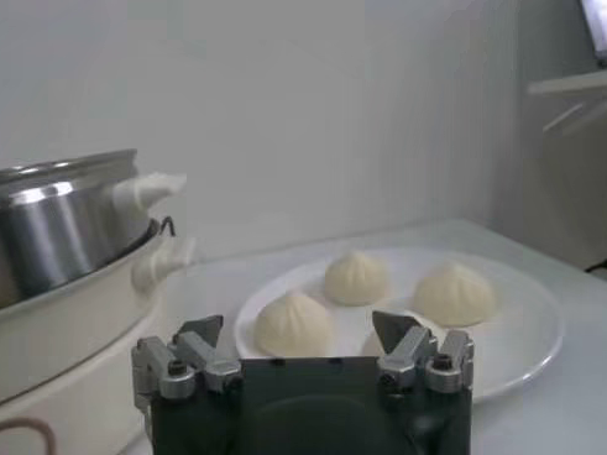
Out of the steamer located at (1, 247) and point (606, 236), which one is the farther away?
point (606, 236)

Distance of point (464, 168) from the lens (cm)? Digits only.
75.5

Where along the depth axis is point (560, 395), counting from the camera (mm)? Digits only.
316

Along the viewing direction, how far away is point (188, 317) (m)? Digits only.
0.521

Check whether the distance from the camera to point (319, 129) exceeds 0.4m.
yes

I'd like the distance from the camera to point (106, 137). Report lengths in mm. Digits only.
637

